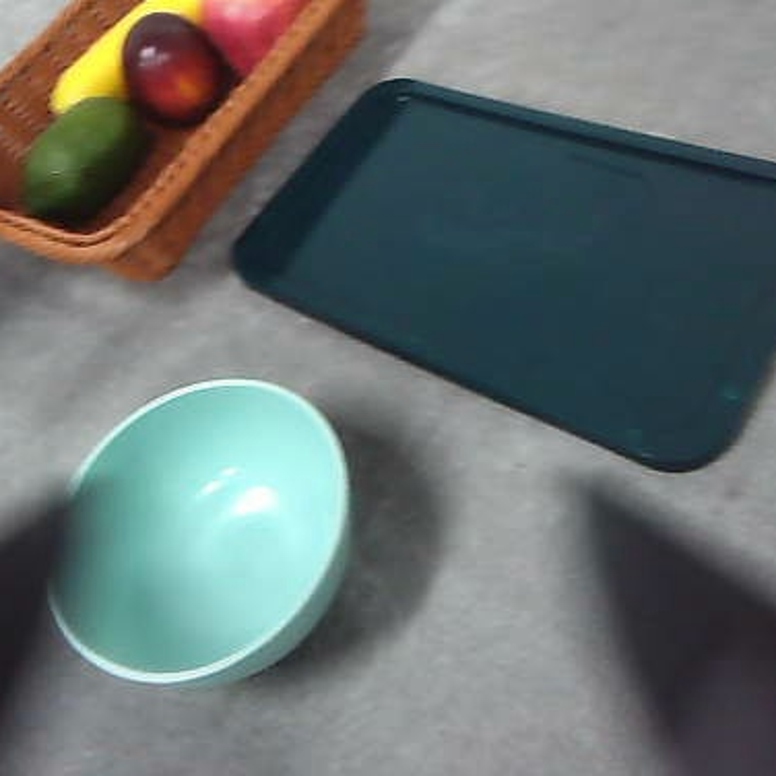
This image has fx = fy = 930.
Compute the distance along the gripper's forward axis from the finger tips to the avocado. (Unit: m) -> 0.405
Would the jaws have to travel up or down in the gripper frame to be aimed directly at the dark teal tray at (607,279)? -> down
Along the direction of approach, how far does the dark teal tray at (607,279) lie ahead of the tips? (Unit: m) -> 0.291
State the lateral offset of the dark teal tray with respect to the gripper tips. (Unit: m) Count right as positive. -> 0.127
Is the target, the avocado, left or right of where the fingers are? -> left
